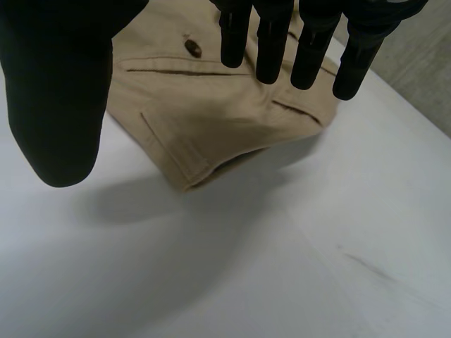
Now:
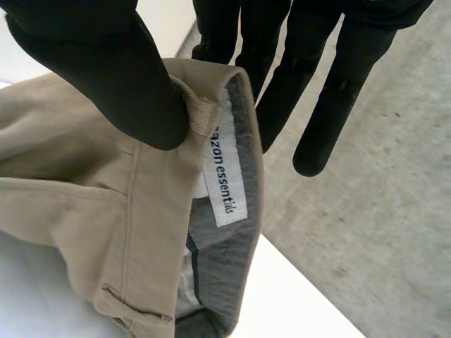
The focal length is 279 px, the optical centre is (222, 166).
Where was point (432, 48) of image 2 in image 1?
out of view
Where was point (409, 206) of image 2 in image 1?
out of view
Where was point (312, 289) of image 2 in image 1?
out of view
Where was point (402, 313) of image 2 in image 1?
out of view
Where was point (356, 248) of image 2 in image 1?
out of view
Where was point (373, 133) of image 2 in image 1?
out of view
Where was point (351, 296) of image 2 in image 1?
out of view
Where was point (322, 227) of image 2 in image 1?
out of view
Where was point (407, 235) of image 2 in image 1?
out of view
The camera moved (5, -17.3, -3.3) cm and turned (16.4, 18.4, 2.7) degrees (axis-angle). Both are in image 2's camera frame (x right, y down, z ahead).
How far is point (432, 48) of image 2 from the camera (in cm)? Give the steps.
Match in image 1: out of view, so can't triangulate
Depth ≈ 56.3 cm
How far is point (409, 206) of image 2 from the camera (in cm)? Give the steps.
Match in image 1: out of view, so can't triangulate
Depth ≈ 58.1 cm
